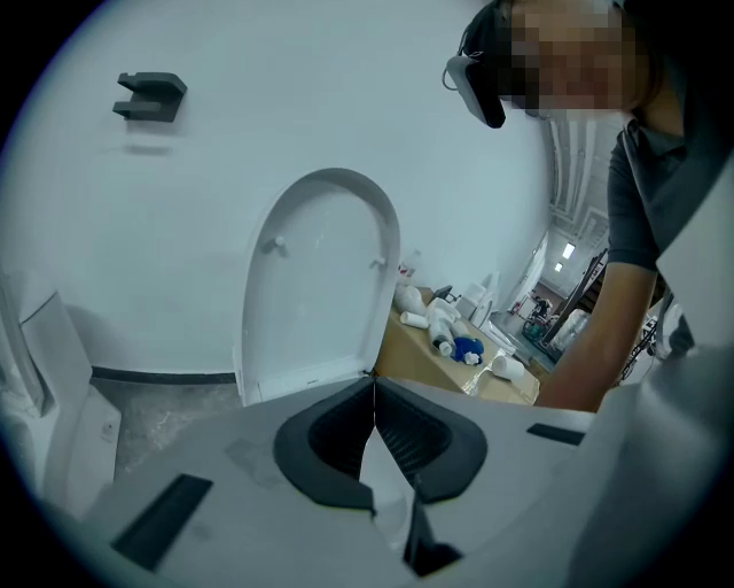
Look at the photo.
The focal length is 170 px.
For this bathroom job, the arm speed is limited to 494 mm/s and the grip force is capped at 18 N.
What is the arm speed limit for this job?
The arm speed limit is 494 mm/s.
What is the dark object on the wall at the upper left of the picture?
It is a dark bracket or holder fixed to the wall.
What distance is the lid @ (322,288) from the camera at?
about 39.7 cm
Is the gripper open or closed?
The gripper is closed, with its fingertips meeting.
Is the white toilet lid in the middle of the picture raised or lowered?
The toilet lid is raised.
